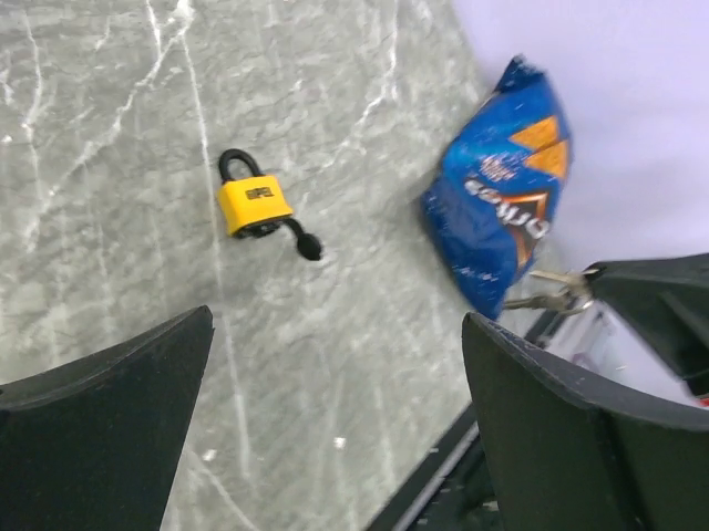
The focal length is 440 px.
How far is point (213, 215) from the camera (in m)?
0.320
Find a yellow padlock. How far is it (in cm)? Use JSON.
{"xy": [255, 205], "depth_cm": 31.1}
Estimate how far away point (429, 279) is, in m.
0.448
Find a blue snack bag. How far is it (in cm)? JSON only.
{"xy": [491, 199], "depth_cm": 47.3}
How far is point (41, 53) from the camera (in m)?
0.269
